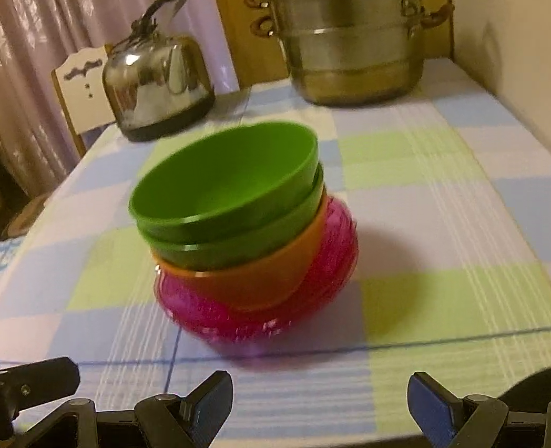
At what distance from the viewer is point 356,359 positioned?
28.7 cm

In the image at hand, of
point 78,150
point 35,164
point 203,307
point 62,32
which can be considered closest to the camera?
point 203,307

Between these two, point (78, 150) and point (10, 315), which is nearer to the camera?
point (10, 315)

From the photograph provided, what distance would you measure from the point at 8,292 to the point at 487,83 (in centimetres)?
90.0

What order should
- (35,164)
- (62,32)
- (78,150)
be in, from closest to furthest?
(62,32), (78,150), (35,164)

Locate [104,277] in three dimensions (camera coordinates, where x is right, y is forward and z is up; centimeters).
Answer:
(-21.4, 45.9, -6.0)

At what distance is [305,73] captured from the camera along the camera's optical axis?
0.666m

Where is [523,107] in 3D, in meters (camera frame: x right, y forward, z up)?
(0.381, 0.519, 0.202)

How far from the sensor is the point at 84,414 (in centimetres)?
7.6

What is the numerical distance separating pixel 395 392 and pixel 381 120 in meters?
0.459

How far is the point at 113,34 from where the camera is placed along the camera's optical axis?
1.589 metres

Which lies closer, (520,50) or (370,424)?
(370,424)

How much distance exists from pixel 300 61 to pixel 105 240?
431 millimetres

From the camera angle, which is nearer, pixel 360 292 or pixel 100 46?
pixel 360 292

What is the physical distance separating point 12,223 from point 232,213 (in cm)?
233.6

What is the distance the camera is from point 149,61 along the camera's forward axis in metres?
0.697

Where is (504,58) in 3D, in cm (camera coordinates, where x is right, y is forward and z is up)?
(37.3, 55.1, 30.0)

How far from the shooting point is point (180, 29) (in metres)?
1.620

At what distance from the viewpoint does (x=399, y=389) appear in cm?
25.6

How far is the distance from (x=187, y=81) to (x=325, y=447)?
69.2 cm

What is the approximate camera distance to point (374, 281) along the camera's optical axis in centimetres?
34.6

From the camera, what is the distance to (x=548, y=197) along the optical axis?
376 millimetres

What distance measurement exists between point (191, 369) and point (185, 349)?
0.024 metres
